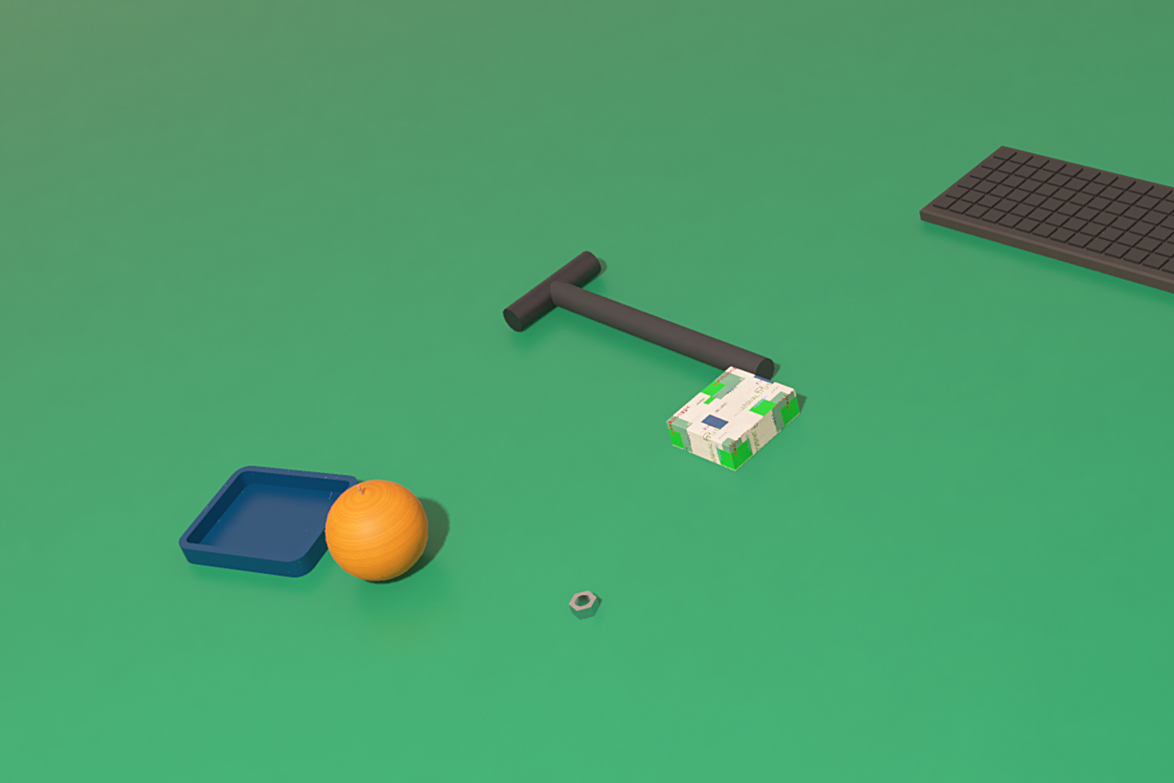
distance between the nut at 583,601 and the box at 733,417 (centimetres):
21
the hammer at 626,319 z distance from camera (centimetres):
162
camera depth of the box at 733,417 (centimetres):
145
